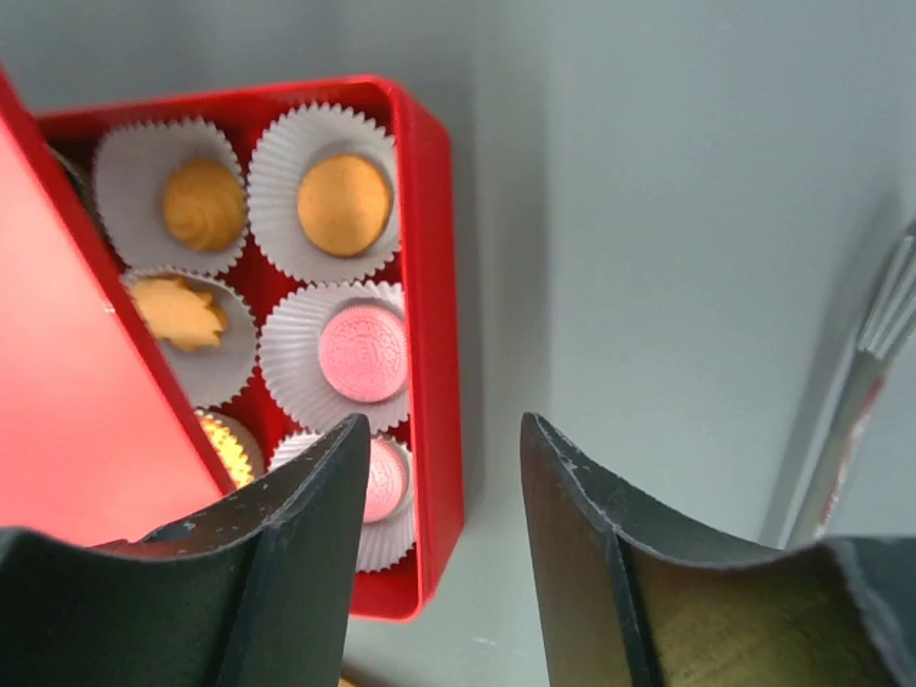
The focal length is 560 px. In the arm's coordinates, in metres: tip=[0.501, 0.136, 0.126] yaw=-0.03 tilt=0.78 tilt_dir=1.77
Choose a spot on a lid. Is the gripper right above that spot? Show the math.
Lid: pixel (109, 458)
Where the gripper would land: (498, 367)
Gap right in the picture ~ -0.100 m
Gap up in the picture ~ -0.015 m
Picture right, in the arm's axes = (cos(yaw), sin(yaw)) = (cos(-0.03), sin(-0.03)) = (1.000, -0.030)
Picture up, in the arm's axes = (-sin(yaw), cos(yaw)) = (0.030, 1.000)
Move = gap right * picture right + gap up * picture up = -0.100 * (1.000, -0.030) + (-0.015) * (0.030, 1.000) = (-0.100, -0.012) m
Goal = tip + move = (0.501, 0.136) + (-0.100, -0.012) = (0.401, 0.124) m
Distance to move = sqrt((-0.100)**2 + (-0.012)**2) = 0.101 m
Lined up (within 0.02 m)? 0.101 >= 0.02, so no
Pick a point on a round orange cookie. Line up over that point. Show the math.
Round orange cookie: pixel (345, 193)
Where the gripper would land: (498, 367)
Gap right in the picture ~ -0.064 m
Gap up in the picture ~ 0.075 m
Picture right, in the arm's axes = (cos(yaw), sin(yaw)) = (cos(-0.03), sin(-0.03)) = (1.000, -0.030)
Picture up, in the arm's axes = (-sin(yaw), cos(yaw)) = (0.030, 1.000)
Move = gap right * picture right + gap up * picture up = -0.064 * (1.000, -0.030) + 0.075 * (0.030, 1.000) = (-0.062, 0.077) m
Goal = tip + move = (0.501, 0.136) + (-0.062, 0.077) = (0.439, 0.213) m
Distance to move = sqrt((-0.062)**2 + 0.077**2) = 0.099 m
Already lined up (within 0.02 m)? 0.099 >= 0.02, so no
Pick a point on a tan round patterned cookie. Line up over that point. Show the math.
Tan round patterned cookie: pixel (205, 199)
Where the gripper would land: (498, 367)
Gap right in the picture ~ -0.132 m
Gap up in the picture ~ 0.074 m
Picture right, in the arm's axes = (cos(yaw), sin(yaw)) = (cos(-0.03), sin(-0.03)) = (1.000, -0.030)
Picture up, in the arm's axes = (-sin(yaw), cos(yaw)) = (0.030, 1.000)
Move = gap right * picture right + gap up * picture up = -0.132 * (1.000, -0.030) + 0.074 * (0.030, 1.000) = (-0.130, 0.078) m
Goal = tip + move = (0.501, 0.136) + (-0.130, 0.078) = (0.371, 0.214) m
Distance to move = sqrt((-0.130)**2 + 0.078**2) = 0.152 m
Already lined up (within 0.02 m)? 0.152 >= 0.02, so no
